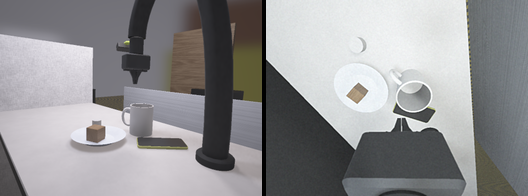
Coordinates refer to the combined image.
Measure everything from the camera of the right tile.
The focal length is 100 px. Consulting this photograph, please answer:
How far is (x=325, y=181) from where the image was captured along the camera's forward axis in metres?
0.464

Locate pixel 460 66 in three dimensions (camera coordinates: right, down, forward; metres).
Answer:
(0.186, -0.093, 0.293)

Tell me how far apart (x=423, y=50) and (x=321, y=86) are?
35.3cm

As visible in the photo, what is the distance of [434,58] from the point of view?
285mm

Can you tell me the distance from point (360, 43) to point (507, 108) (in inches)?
35.74

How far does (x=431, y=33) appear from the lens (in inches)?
10.05

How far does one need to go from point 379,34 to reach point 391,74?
121 mm

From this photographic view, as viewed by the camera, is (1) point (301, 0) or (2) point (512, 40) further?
(2) point (512, 40)

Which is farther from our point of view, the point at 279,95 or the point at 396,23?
the point at 279,95

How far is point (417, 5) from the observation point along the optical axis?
230 mm

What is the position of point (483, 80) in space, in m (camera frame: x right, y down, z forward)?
(0.667, -0.137, 0.770)

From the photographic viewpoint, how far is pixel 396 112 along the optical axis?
1.236ft

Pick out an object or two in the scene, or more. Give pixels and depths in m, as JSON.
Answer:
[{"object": "mug", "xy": [412, 91], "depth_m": 0.335}, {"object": "cube", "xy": [357, 92], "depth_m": 0.298}, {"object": "cap", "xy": [357, 44], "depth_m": 0.248}, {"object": "phone", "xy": [417, 116], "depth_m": 0.381}, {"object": "plate", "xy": [365, 80], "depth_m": 0.322}]

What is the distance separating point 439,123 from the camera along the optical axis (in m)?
0.407

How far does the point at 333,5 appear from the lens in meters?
0.236

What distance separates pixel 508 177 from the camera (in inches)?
34.15

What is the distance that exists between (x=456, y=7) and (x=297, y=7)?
14.88 inches

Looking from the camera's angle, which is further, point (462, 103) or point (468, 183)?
point (468, 183)
